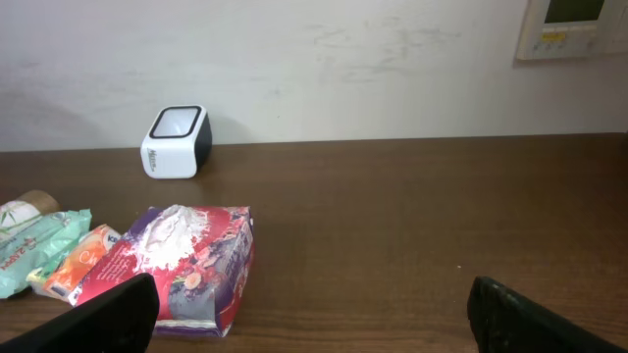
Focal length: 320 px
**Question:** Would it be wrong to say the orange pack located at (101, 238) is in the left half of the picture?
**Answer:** no

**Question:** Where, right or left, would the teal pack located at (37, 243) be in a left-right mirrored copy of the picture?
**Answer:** right

